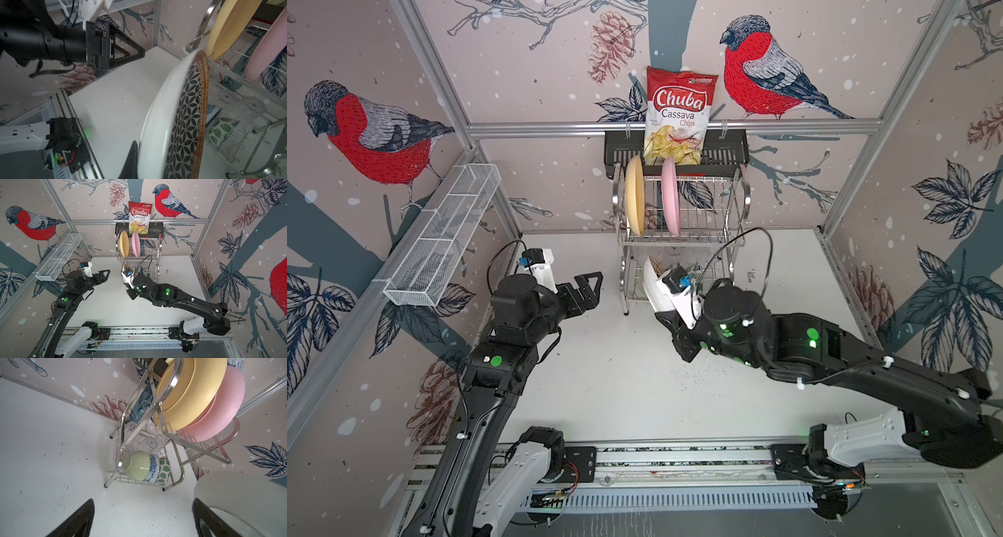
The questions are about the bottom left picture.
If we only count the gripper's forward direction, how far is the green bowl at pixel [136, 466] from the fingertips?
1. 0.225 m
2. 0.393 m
1.
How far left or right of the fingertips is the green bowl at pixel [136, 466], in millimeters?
17 mm left
